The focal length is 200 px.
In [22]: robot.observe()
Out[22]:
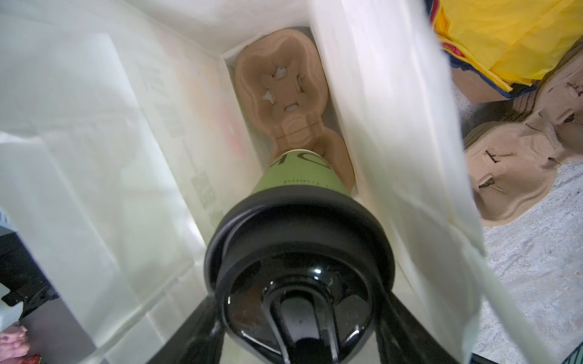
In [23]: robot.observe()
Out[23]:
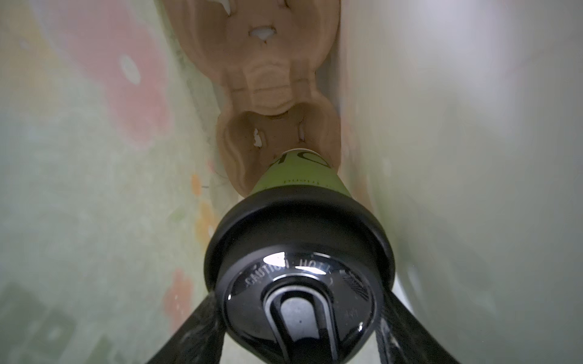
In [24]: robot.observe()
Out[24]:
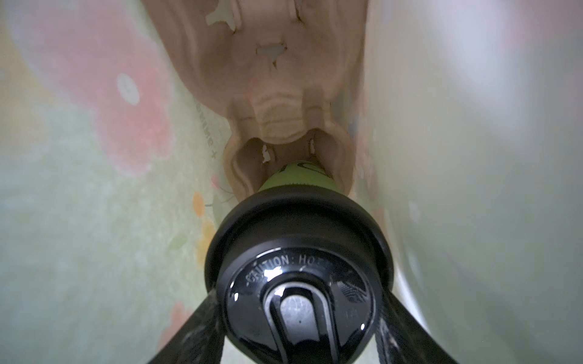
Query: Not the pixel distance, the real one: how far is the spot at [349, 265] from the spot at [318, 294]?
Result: Approximately 15 mm.
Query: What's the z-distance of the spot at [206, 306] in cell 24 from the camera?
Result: Approximately 75 mm.
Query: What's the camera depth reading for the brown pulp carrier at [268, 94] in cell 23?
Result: Approximately 114 mm.
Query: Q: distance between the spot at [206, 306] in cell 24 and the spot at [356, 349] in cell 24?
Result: Approximately 62 mm.
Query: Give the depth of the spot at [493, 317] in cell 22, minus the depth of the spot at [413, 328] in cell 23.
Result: 294 mm.
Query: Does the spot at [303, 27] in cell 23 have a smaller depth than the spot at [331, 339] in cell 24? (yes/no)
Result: No.
